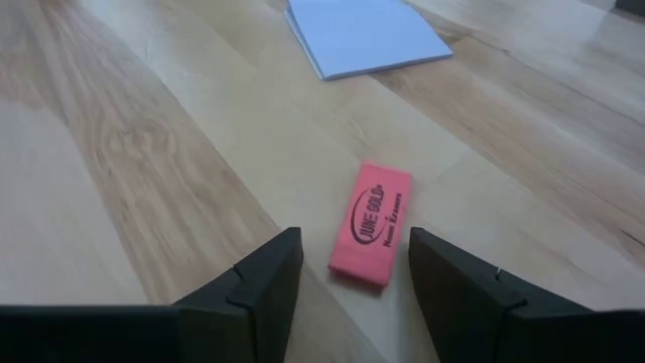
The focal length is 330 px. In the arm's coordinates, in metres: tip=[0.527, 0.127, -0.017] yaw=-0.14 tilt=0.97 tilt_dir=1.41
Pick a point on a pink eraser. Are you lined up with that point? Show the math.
Pink eraser: pixel (373, 223)
Where the gripper would land, going straight down: (355, 238)
Error right in the image ≈ 0.006 m
Error up in the image ≈ 0.002 m
Image right, in the arm's axes = (cos(yaw), sin(yaw)) = (cos(-0.14), sin(-0.14)) = (0.990, -0.140)
Image up, in the arm's axes = (-sin(yaw), cos(yaw)) = (0.140, 0.990)
Move = error right × image right + error up × image up = 0.006 × (0.990, -0.140) + 0.002 × (0.140, 0.990) = (0.006, 0.001) m
Goal = tip + move = (0.527, 0.127) + (0.006, 0.001) = (0.533, 0.128) m
Length of the move = √(0.006² + 0.001²) = 0.006 m
Lined up (within 0.02 m)? 0.006 < 0.02, so yes
